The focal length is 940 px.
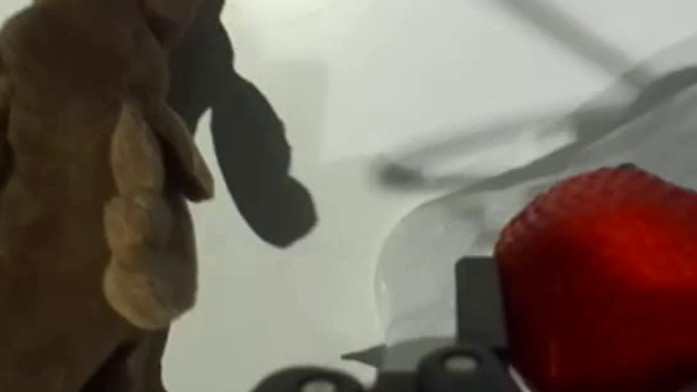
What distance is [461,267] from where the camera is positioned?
15.8 cm

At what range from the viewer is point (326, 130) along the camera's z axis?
0.313 meters

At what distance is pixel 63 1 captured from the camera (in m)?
0.262

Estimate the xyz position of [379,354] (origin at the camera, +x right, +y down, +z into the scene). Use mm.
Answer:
(12, 57, 339)

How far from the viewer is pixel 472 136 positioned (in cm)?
30.6

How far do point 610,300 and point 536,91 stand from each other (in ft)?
0.524

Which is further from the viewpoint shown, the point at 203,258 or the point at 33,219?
the point at 203,258

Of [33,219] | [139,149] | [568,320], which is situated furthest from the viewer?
[33,219]

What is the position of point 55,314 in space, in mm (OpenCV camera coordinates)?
(-84, 34, 285)

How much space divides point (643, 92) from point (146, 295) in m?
0.164

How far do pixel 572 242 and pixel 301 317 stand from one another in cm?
19.6

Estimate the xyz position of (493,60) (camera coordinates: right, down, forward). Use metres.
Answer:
(0.047, -0.043, 0.298)

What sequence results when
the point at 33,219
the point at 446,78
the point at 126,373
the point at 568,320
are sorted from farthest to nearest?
the point at 126,373 → the point at 446,78 → the point at 33,219 → the point at 568,320

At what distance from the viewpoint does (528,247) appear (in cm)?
15.8

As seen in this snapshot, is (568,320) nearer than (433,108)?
Yes

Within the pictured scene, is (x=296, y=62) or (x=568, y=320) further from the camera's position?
(x=296, y=62)

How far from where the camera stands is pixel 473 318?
5.54 inches

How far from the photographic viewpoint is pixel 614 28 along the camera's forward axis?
28.8 centimetres

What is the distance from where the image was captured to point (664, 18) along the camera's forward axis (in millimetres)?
285

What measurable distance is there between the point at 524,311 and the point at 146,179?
0.417ft

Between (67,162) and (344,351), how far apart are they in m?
0.121

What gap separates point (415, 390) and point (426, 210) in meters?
0.187

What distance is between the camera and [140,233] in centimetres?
24.4
